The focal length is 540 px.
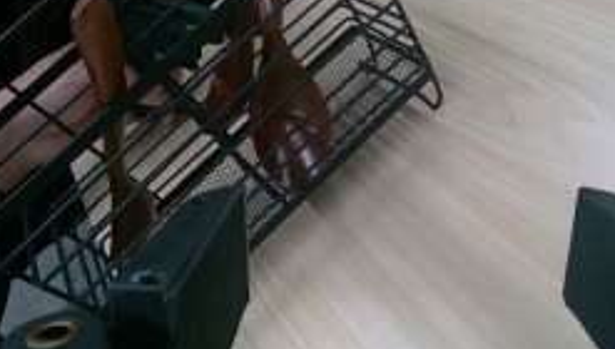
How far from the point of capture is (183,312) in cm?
7.0

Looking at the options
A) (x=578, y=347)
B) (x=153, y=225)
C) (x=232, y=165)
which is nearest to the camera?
(x=578, y=347)

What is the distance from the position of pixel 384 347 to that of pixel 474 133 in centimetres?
11.9

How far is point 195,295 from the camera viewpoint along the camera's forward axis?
0.075 m

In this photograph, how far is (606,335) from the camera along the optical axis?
8.4 cm

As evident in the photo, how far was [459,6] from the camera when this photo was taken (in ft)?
1.110

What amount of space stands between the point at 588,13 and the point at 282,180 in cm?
18.7

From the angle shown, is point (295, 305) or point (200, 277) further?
point (295, 305)

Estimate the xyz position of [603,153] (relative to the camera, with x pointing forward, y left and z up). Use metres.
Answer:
(0.233, -0.134, 0.010)

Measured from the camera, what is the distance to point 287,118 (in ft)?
0.875

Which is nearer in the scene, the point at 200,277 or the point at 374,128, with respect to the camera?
the point at 200,277

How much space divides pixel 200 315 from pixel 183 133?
0.356m

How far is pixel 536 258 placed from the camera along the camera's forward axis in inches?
8.80

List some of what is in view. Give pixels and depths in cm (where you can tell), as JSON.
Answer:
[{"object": "utensils", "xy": [282, 93], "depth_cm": 27.0}, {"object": "basket", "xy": [190, 93]}]

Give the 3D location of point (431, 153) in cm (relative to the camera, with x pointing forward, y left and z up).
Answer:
(28.4, -6.7, 1.1)

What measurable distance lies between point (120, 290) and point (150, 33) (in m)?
0.300

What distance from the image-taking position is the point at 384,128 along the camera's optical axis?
1.029ft

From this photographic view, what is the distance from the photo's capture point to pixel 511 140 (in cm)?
26.2
